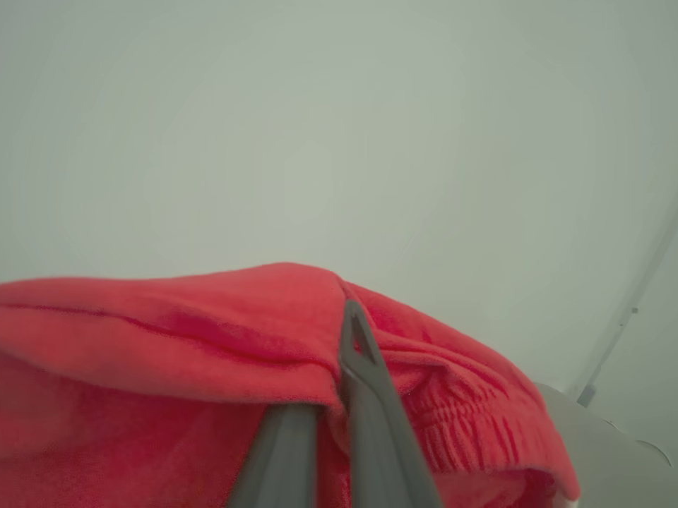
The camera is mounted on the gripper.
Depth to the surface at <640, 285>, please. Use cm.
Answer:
~90.8 centimeters
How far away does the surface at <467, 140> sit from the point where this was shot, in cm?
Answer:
~68.7 centimeters
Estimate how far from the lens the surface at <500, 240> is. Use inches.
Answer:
~32.3 inches
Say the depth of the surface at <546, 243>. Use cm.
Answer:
~88.4 centimeters
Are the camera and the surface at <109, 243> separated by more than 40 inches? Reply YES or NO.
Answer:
NO
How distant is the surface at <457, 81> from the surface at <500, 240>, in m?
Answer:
~0.369 meters
